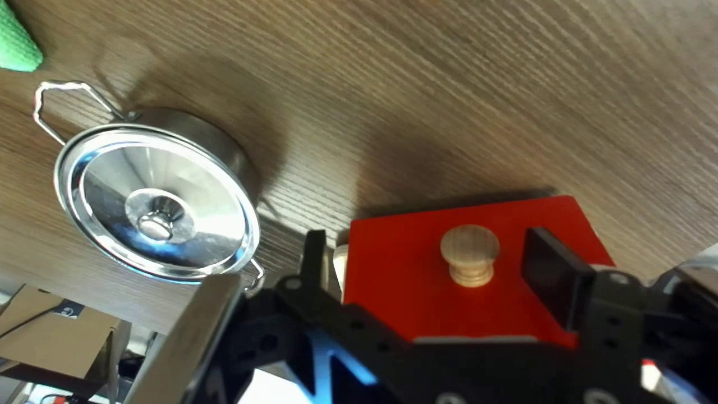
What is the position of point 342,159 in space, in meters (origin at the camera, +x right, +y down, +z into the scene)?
(-0.009, -0.023, 0.216)

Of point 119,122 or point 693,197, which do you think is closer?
point 119,122

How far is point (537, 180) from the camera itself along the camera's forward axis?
21.4cm

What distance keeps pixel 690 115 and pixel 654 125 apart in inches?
0.57

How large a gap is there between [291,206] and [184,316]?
5.57 inches

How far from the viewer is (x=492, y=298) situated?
0.554ft

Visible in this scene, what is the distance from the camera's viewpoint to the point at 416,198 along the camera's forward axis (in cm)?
22.8

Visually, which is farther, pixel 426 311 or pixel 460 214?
pixel 460 214

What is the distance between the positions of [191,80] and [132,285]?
175mm

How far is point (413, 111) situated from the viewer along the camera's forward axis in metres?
0.196

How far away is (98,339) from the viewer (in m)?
1.291

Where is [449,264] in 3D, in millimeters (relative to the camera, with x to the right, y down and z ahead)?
(39, 27, 180)

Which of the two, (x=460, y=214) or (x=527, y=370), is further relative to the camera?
(x=460, y=214)

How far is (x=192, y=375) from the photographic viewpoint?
0.082 m

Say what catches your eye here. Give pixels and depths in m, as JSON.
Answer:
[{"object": "round wooden knob", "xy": [470, 246], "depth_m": 0.175}, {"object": "red drawer", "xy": [404, 280], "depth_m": 0.186}, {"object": "shiny pot", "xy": [152, 212], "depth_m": 0.202}]

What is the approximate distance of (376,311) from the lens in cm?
17.7

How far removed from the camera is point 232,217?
20.4 centimetres

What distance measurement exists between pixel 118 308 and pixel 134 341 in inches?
65.21
